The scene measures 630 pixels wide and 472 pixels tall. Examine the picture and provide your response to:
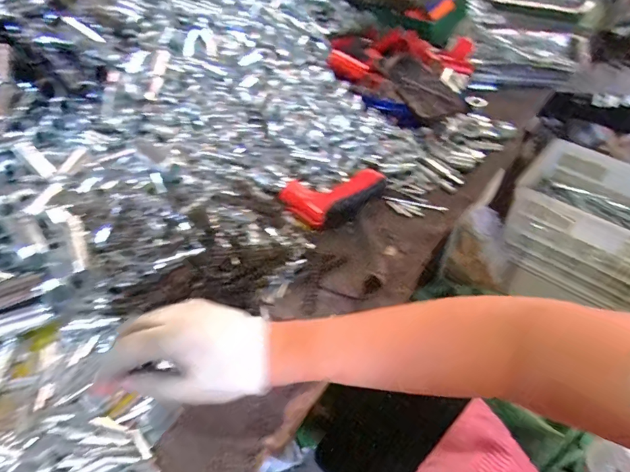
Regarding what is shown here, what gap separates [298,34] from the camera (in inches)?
31.87

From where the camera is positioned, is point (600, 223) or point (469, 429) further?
point (600, 223)

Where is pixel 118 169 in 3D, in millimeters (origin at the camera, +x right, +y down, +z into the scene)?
(-255, -86, 552)

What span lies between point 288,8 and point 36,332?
0.763 m

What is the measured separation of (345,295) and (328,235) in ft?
0.315

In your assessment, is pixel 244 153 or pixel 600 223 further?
pixel 600 223

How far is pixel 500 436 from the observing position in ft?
1.619

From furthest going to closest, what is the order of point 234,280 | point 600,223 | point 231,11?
point 600,223
point 231,11
point 234,280

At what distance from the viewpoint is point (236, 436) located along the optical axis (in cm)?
36.9

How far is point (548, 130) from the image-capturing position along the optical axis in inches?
62.93

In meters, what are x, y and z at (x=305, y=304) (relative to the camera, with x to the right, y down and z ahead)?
(-0.010, 0.075, 0.470)

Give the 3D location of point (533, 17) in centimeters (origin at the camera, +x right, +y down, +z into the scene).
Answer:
(60.0, -60.0, 117.0)

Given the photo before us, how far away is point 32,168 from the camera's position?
1.836 feet

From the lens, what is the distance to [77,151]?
0.573 metres

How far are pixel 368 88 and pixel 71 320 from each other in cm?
54.0

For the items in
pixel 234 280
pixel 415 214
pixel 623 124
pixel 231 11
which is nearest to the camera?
pixel 234 280

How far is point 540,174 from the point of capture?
4.591 feet

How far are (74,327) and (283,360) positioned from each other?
25.1cm

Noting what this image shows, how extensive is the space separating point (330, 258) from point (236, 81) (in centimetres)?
37.4

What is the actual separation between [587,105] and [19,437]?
5.230ft

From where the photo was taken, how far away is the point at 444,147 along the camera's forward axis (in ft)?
2.192

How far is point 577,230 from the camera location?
1.130m

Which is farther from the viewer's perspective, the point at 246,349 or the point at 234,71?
the point at 234,71
